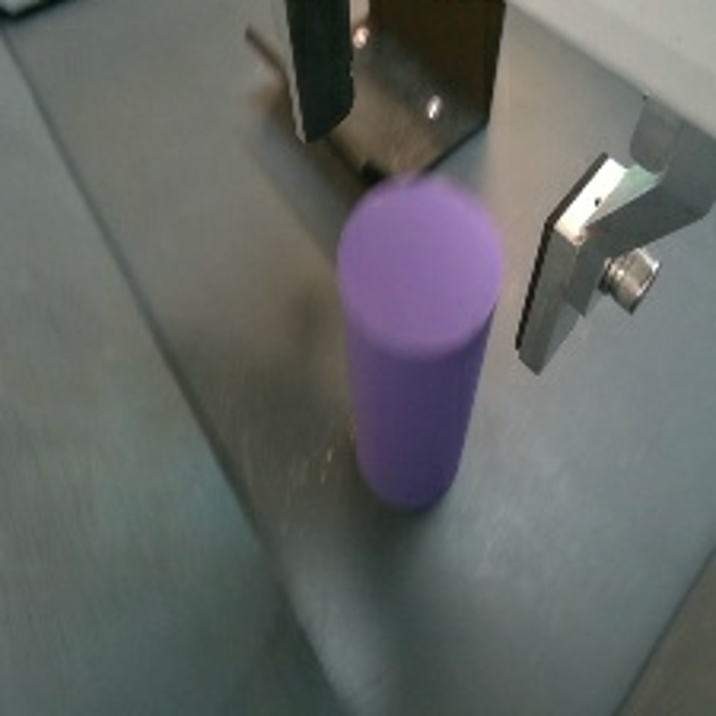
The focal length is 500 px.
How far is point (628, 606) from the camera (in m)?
0.202
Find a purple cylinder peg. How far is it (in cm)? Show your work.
Pixel: (421, 259)
Edge pixels: (348, 343), (485, 343)
Apparent size = 485 - 348 = 137 px
Actual size ~ 4.2 cm
Depth = focal length * actual size / apparent size = 500 * 4.2 / 137 = 15.3 cm
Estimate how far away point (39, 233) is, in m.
0.242
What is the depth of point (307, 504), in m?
0.219
